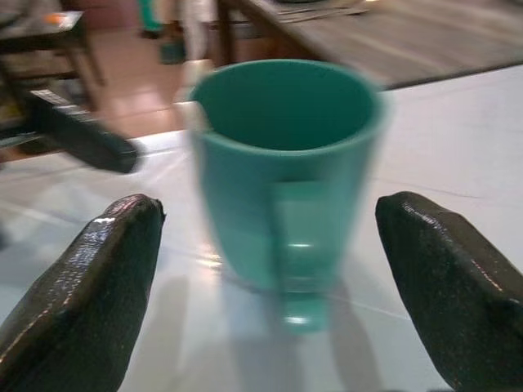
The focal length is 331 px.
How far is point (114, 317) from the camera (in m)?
0.066
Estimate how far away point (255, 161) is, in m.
0.096
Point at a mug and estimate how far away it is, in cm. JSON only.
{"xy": [286, 167], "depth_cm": 9.5}
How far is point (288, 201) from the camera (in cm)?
9.7
